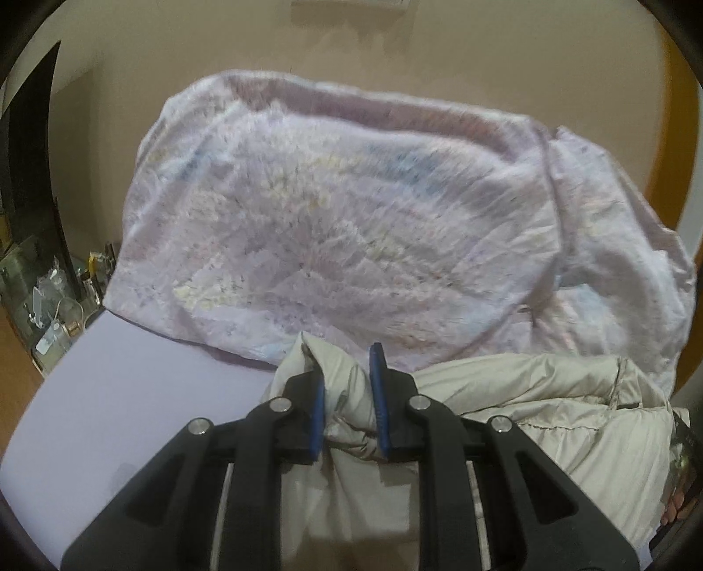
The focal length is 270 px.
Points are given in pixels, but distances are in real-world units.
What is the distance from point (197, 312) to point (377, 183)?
0.707 feet

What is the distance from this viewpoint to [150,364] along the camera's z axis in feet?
0.754

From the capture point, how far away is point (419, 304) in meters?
0.250

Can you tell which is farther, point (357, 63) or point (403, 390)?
point (357, 63)

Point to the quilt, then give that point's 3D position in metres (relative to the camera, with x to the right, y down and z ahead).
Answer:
(352, 220), at (0.001, -0.057, 0.228)

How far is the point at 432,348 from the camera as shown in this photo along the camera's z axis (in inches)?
10.20

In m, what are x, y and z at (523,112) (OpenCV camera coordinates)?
(0.238, -0.240, 0.257)

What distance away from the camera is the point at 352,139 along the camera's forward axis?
0.709 ft

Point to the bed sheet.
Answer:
(132, 387)

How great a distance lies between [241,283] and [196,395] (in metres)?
0.126

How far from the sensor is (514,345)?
27.2 centimetres

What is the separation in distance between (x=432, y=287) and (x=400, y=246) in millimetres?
50

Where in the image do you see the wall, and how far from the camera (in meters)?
(396, 57), 0.255 meters

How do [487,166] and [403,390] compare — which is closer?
[403,390]

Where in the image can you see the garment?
[527,395]

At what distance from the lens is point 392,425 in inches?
2.85

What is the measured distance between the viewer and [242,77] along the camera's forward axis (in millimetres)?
219

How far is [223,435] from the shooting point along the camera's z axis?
6.6 centimetres

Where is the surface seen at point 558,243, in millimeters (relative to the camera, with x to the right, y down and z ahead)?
(243, -50, 246)

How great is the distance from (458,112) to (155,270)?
365 millimetres
